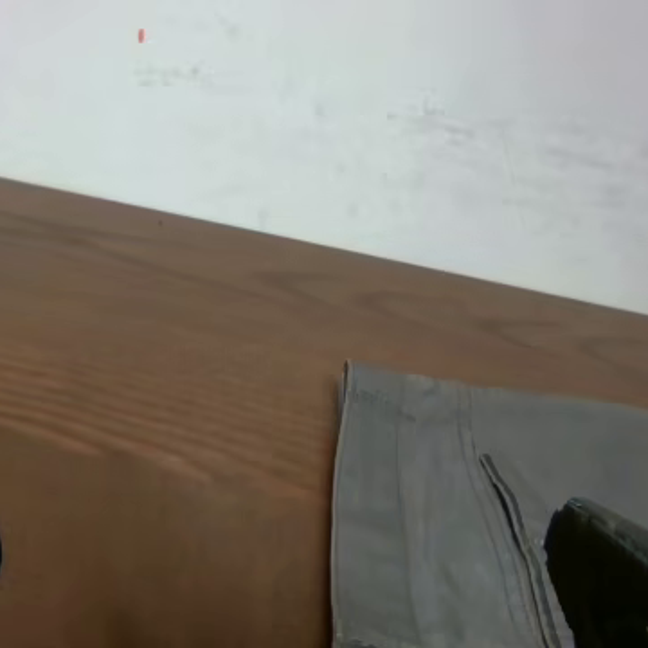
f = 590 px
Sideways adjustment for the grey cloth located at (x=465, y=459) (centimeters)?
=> right: 12.2 cm
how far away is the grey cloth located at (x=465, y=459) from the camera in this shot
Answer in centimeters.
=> about 37.6 cm
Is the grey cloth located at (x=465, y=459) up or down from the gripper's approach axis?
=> down
